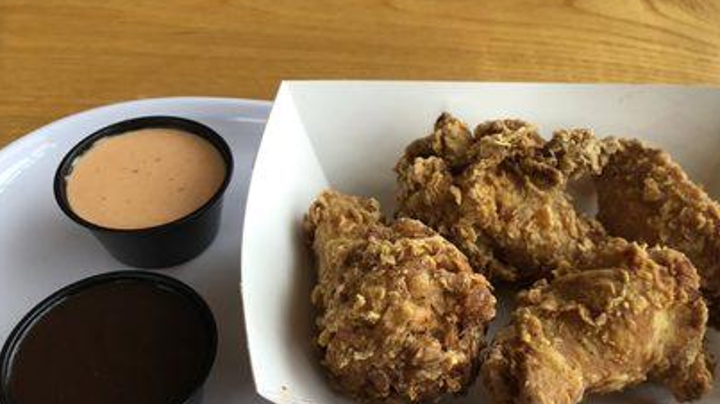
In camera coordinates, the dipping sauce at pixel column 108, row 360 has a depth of 320 mm.
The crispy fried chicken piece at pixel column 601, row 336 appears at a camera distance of 317 mm.
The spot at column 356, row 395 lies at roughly 318 mm from the camera.
